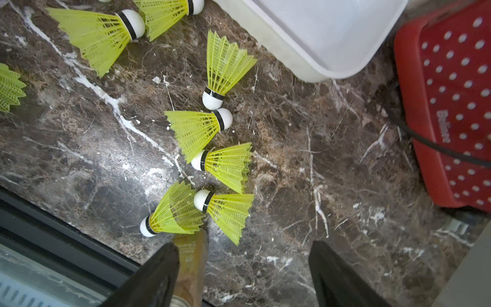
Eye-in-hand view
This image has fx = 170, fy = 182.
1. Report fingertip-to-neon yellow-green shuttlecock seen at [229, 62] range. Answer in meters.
approximately 0.17 metres
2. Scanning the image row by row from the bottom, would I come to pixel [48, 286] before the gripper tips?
yes
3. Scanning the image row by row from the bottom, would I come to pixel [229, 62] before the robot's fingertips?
no
